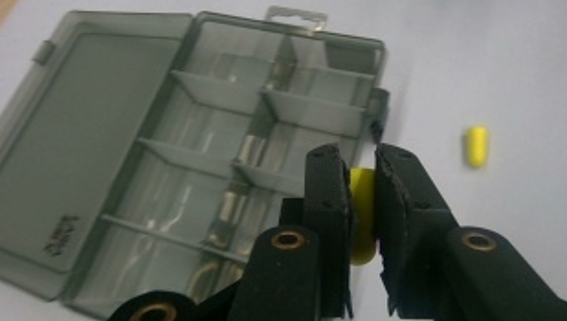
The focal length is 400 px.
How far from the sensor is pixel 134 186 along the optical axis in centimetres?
25.6

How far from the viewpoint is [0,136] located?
1.041 ft

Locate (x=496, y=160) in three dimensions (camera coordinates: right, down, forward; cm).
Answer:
(13.6, 0.0, 24.1)

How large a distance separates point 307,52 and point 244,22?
46 millimetres

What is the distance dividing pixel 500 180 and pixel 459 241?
198 millimetres

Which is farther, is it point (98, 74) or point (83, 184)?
point (98, 74)

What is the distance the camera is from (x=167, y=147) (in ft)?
0.794

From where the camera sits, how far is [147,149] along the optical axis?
0.257 m

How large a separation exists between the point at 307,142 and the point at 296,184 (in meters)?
0.052

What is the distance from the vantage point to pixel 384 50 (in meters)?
0.240

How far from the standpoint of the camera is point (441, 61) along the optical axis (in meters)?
0.273

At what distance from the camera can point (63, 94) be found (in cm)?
32.2

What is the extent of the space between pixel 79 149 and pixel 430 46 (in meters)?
0.264

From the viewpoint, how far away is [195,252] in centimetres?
25.8

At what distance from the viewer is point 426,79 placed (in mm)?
270

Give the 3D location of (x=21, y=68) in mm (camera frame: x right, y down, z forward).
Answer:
(-215, -76, 348)

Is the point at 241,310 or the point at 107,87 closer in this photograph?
the point at 241,310

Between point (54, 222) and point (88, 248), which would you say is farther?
point (54, 222)

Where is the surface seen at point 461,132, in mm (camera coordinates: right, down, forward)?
(117, -18, 252)

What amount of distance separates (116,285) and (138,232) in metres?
0.034

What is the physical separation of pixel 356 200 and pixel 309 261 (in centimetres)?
3.2

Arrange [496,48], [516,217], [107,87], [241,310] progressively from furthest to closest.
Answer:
[107,87] > [496,48] > [516,217] > [241,310]

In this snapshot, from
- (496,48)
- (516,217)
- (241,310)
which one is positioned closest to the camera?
(241,310)
